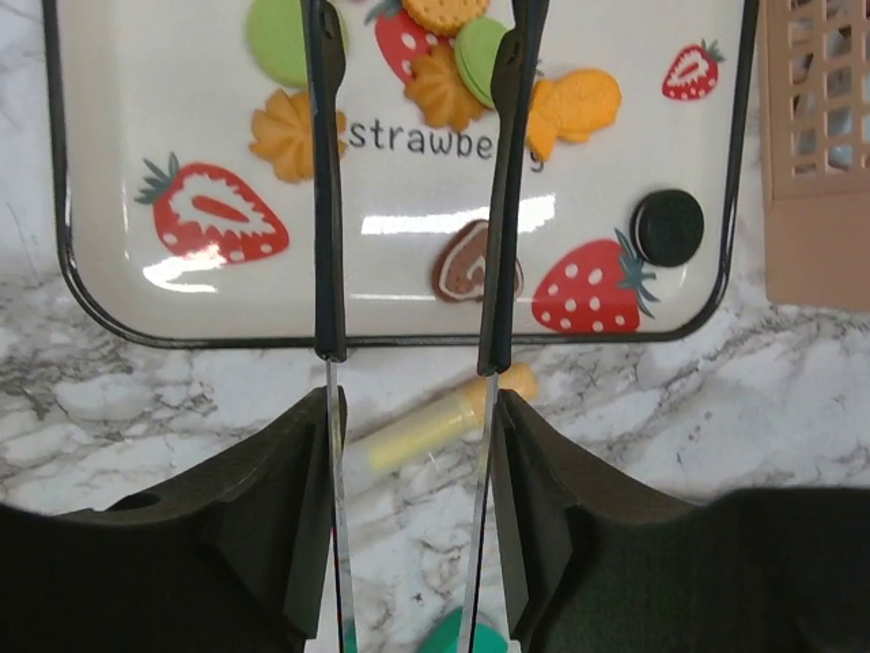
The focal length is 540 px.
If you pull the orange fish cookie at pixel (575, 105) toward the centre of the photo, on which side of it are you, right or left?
left
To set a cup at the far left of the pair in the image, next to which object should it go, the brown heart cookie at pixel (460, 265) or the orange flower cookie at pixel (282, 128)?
the orange flower cookie
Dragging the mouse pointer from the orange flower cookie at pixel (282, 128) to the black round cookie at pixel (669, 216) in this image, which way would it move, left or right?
right
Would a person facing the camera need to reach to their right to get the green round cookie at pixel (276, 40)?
yes
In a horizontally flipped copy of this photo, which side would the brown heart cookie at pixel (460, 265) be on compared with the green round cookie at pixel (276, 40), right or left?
left
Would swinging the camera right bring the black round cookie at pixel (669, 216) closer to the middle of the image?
yes
